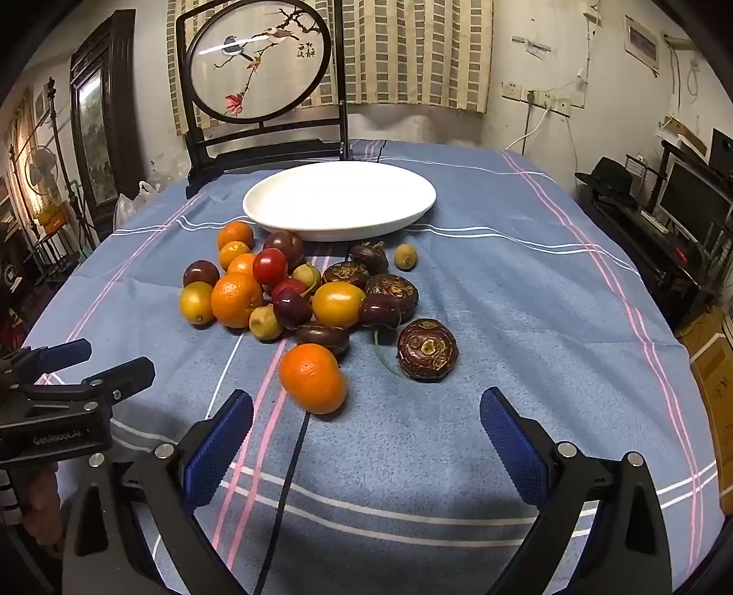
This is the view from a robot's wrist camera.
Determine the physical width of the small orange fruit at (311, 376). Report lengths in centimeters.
~4.2 centimeters

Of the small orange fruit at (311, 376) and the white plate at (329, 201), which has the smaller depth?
The small orange fruit

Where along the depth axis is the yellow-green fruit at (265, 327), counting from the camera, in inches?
~7.9 inches

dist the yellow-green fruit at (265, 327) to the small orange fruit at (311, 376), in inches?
~2.9 inches

